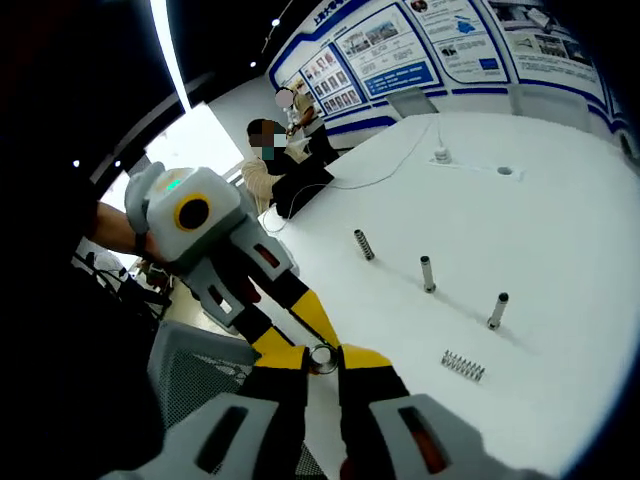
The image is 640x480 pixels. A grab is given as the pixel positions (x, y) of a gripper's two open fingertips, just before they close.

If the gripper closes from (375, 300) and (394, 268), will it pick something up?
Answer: No

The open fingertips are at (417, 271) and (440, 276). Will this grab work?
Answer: Yes

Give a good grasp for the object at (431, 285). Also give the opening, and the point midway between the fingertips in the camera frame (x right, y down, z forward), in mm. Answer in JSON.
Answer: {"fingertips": [[409, 289], [445, 263]], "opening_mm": 57, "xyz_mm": [126, 34, 232]}

